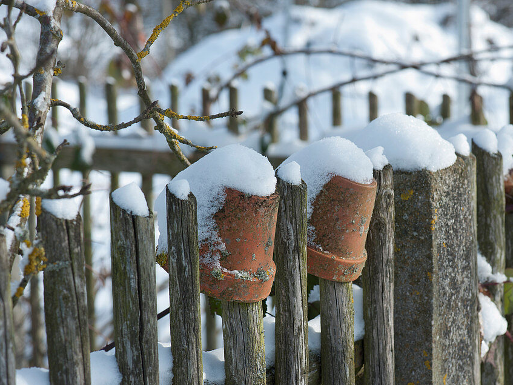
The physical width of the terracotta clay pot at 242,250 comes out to 12.9 centimetres.
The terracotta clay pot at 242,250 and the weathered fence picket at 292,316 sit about 12.4 centimetres from each other.
